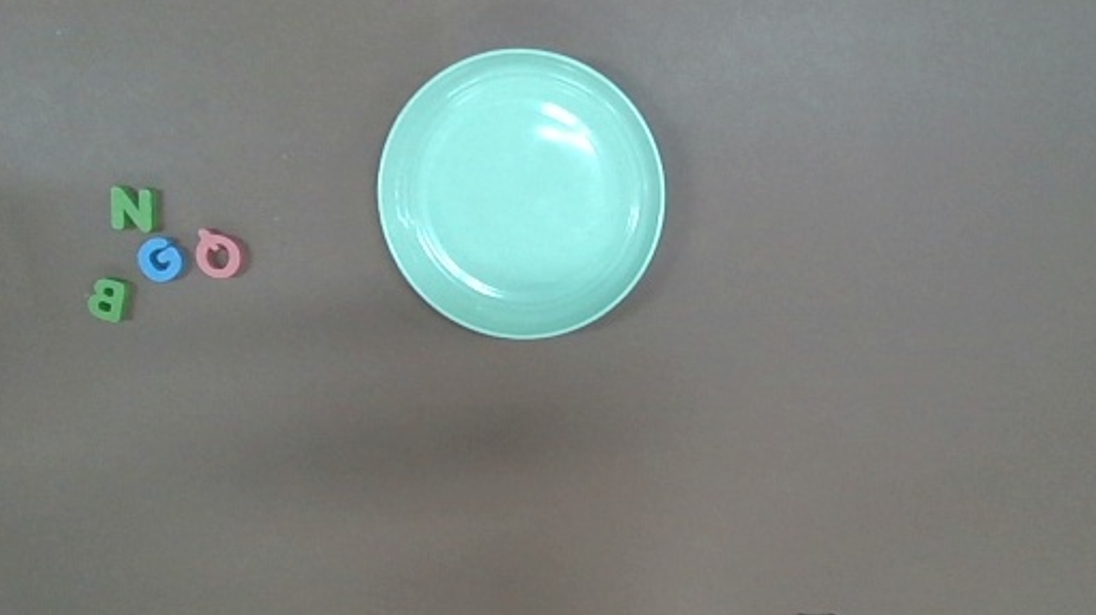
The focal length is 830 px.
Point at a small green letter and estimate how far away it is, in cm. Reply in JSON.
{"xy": [135, 206], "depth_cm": 59.3}
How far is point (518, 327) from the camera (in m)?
0.594
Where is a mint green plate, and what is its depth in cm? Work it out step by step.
Location: (520, 191)
Edge pixels: (520, 50), (520, 338)
Size in pixels = 338 − 50 = 288 px
Actual size ≈ 19.9 cm
Distance from the camera = focal length × actual size / size in pixels = 830 × 19.9 / 288 = 57.4 cm
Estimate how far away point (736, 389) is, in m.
0.620
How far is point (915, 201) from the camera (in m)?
0.589
